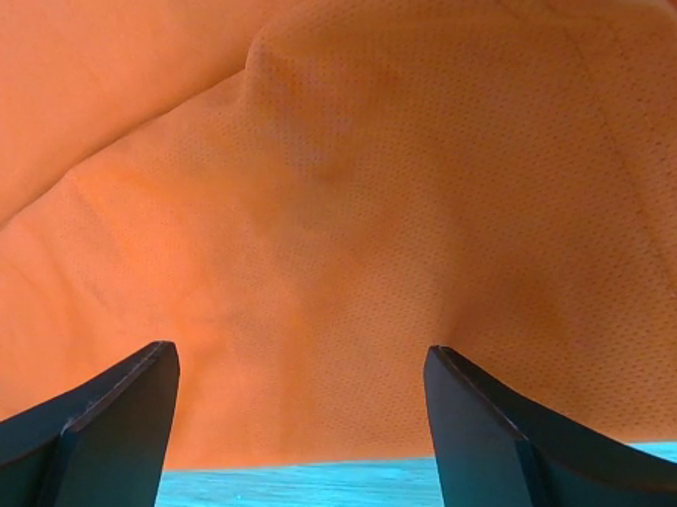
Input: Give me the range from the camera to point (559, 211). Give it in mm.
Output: I'd estimate 135 millimeters.
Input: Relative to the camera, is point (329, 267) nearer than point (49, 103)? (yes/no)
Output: Yes
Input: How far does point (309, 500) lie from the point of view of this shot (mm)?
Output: Looks like 232 millimeters.
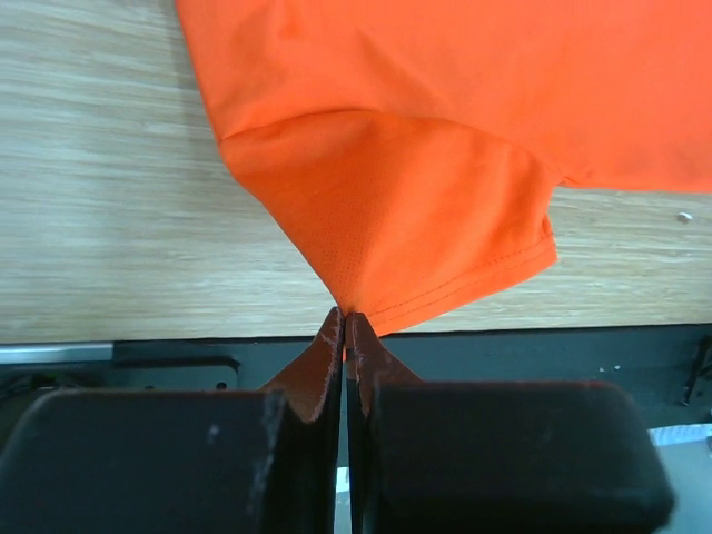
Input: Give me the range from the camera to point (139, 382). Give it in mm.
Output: I'd estimate 253 millimeters.
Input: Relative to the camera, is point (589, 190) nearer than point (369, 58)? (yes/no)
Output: No
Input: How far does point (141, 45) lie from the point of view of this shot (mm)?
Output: Looks like 207 millimeters.
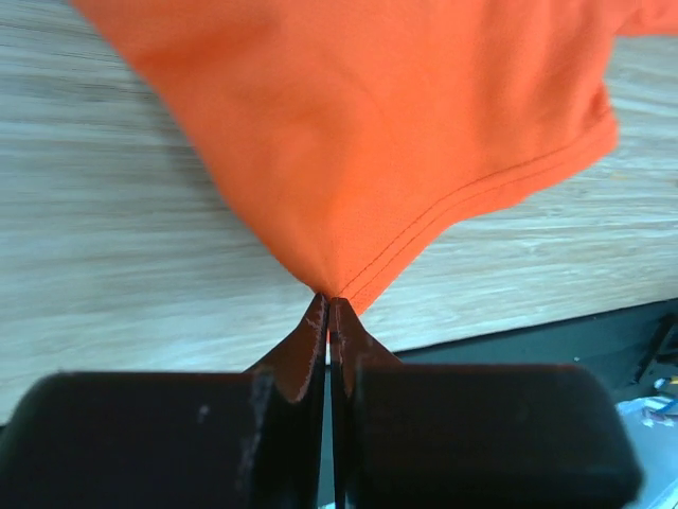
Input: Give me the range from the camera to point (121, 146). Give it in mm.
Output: I'd estimate 118 millimeters.
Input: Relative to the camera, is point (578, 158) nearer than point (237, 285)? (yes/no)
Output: No
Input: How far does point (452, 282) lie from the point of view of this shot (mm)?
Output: Looks like 205 millimeters.
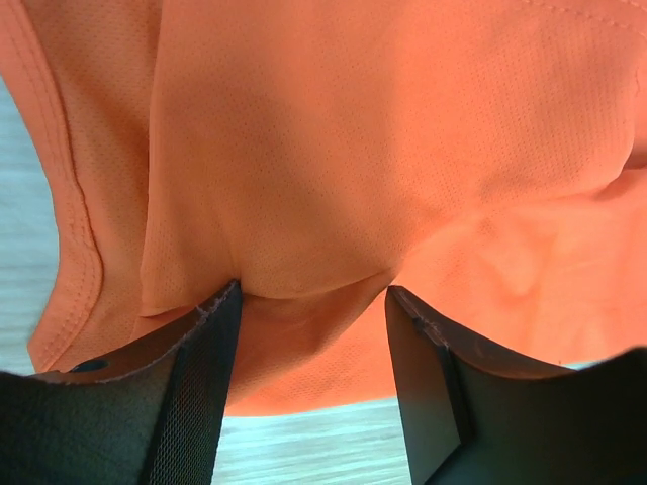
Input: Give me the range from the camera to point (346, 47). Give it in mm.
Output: I'd estimate 113 millimeters.
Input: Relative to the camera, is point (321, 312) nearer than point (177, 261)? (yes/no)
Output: No
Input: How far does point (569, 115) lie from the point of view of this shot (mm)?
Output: Looks like 134 millimeters.
